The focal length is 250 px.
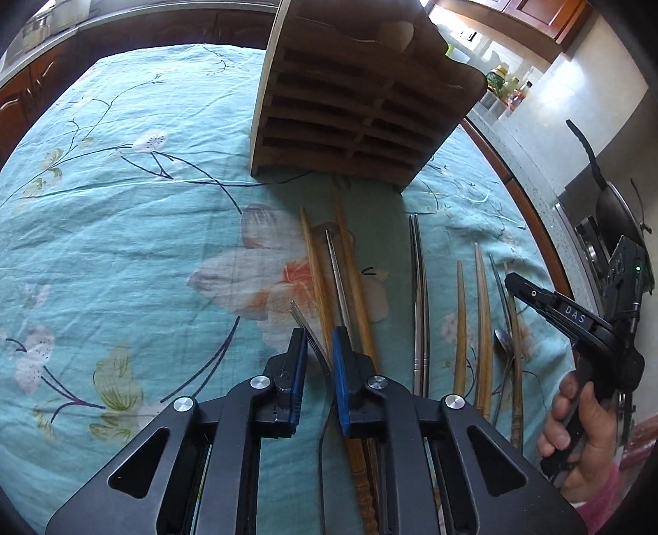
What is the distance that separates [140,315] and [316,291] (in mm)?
97

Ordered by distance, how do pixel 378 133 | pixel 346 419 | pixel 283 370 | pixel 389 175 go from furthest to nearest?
pixel 389 175 > pixel 378 133 > pixel 283 370 > pixel 346 419

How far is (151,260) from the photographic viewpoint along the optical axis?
4.65 inches

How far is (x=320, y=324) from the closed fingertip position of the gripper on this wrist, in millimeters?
8

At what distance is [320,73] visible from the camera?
109 mm

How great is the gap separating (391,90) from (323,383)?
0.571 feet

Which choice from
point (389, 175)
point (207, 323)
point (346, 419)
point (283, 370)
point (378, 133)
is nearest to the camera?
point (346, 419)

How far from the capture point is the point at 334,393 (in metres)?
0.120

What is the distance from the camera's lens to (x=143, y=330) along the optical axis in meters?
0.101

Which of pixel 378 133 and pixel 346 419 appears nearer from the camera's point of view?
pixel 346 419

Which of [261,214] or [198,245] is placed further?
[261,214]

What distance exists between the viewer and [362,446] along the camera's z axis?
0.358ft

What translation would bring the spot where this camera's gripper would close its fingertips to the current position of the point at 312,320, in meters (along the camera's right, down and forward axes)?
(-0.002, -0.008, 0.005)

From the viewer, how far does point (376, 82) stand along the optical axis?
0.385 feet

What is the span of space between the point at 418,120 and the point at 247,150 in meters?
0.131

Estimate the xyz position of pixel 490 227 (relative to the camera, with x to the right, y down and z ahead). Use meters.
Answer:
(0.216, -0.053, 0.259)

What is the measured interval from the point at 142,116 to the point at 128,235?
14.1cm

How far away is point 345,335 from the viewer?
4.55 inches

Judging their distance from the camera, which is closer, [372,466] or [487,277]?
[372,466]

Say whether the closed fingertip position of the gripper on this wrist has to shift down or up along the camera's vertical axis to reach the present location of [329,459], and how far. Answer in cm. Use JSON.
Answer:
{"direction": "down", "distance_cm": 6.1}

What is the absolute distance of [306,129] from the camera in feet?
0.476

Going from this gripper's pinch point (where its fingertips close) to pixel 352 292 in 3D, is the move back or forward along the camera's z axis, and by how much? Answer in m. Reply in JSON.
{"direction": "forward", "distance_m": 0.021}

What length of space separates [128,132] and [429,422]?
274mm

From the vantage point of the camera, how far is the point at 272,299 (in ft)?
0.438

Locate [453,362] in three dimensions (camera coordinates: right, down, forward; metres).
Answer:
(0.097, 0.065, 0.153)

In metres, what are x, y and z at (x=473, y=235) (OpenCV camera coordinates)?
(0.169, -0.037, 0.234)

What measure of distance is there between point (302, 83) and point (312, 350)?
0.480 feet
